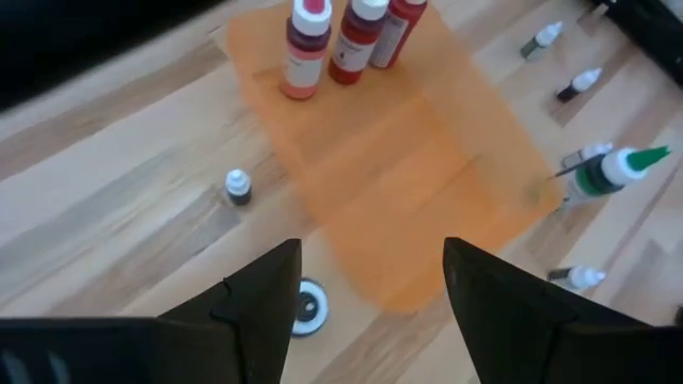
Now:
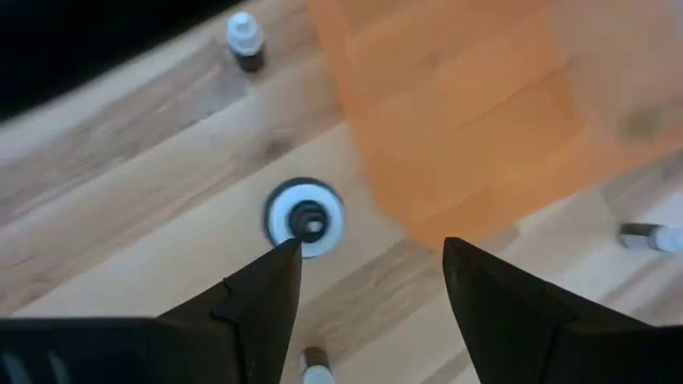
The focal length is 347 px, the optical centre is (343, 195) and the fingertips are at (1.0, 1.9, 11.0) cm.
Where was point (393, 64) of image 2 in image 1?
[346, 179]
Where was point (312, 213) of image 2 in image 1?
[305, 299]
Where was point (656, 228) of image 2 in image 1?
[569, 270]
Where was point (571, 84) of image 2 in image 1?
[479, 173]
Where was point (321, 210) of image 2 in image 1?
[311, 296]
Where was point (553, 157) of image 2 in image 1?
[481, 229]
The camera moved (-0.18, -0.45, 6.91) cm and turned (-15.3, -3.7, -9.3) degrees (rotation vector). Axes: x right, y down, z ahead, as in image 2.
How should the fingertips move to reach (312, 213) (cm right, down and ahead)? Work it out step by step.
In image 1: (305, 299)
Lens distortion: small
Corrected for the turn = (305, 299) rotated by (15.3, 3.7, 9.3) degrees = (320, 198)
Disparity in y = 198 - 213 = -15 px
Pixels from centre = 198 - 195 = 3 px
Depth = (focal length · move down - pixels from centre · move ahead) / disparity = (347 · (-0.45) - 3 · 6.91) / (-15) = (-156.15 - 20.73) / (-15) = -176.88 / (-15) = 11.8 cm
Right of the camera = (x - centre x) · depth / focal length = (312 - 343) · 11.8 / 347 = -1.1 cm
Down from the camera = (y - centre y) · depth / focal length = (213 - 195) · 11.8 / 347 = 0.6 cm
Offset = (right, down, depth) - fingertips = (-1.1, 0.6, 11.8) - (1.0, 1.9, 11.0) = (-2.1, -1.3, 0.8) cm
Would the fingertips close on that exact spot? maybe
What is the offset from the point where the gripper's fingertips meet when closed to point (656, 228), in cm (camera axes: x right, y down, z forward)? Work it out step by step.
In image 1: (569, 270)
Lens distortion: small
Corrected for the turn = (569, 270) rotated by (15.3, 3.7, 9.3) degrees = (585, 215)
Disparity in x = 585 - 656 = -71 px
Pixels from centre = 585 - 343 = 242 px
Depth = (focal length · move right - pixels from centre · move ahead) / disparity = (347 · (-0.18) - 242 · 6.91) / (-71) = (-62.46 - 1672.22) / (-71) = -1734.68 / (-71) = 24.4 cm
Right of the camera ≈ 22.4 cm
Down from the camera ≈ 2.4 cm
Offset = (right, down, depth) - fingertips = (22.4, 2.4, 24.4) - (1.0, 1.9, 11.0) = (21.4, 0.5, 13.4) cm
Would the fingertips close on that exact spot? no
